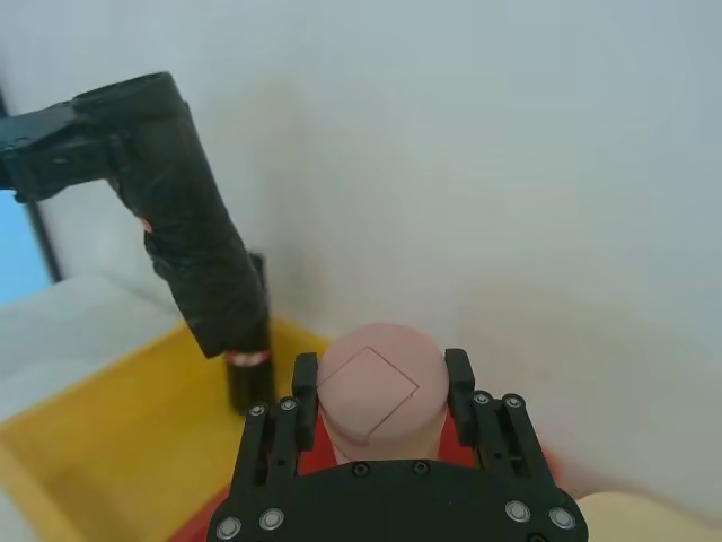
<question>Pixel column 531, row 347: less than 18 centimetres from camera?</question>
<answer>No.</answer>
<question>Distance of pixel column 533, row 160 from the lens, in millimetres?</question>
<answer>Its depth is about 254 millimetres.</answer>
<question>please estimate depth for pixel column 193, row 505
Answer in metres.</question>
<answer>0.35 metres from the camera.</answer>
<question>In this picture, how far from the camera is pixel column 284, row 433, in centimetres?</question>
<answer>About 14 centimetres from the camera.</answer>
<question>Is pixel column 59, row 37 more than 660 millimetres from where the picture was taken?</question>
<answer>No.</answer>
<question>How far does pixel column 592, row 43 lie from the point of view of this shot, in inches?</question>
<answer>Roughly 8 inches from the viewpoint.</answer>
